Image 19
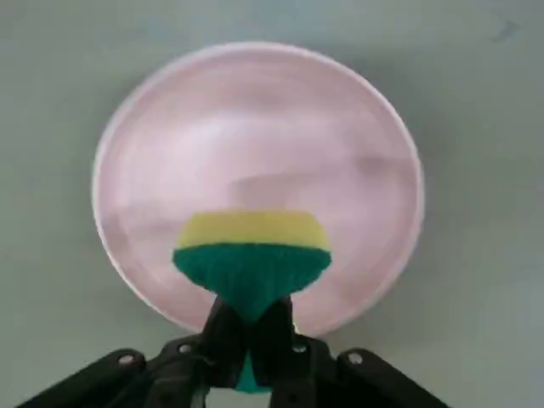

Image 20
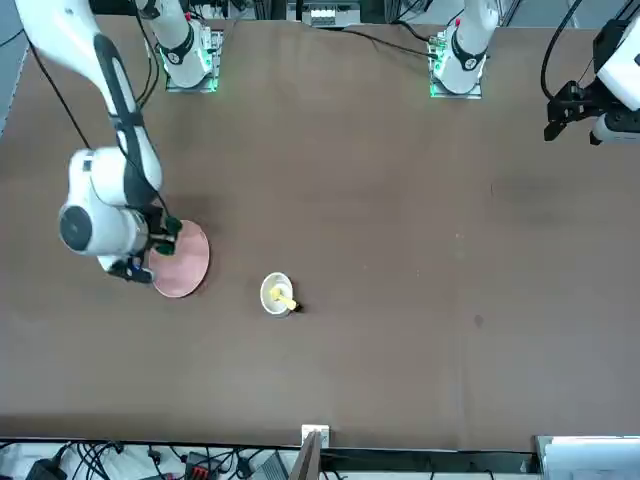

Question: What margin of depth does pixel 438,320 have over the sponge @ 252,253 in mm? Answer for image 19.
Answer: 139 millimeters

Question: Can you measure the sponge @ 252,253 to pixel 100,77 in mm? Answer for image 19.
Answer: 141 millimeters

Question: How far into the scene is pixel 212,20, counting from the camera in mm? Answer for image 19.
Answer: 177 millimeters

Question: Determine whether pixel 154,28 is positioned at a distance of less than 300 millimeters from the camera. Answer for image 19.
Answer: Yes

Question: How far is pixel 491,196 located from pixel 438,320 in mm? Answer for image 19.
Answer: 113 millimeters

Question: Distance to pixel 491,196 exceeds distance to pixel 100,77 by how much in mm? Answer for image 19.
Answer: 38 millimeters

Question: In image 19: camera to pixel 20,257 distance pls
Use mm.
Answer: 237 millimeters

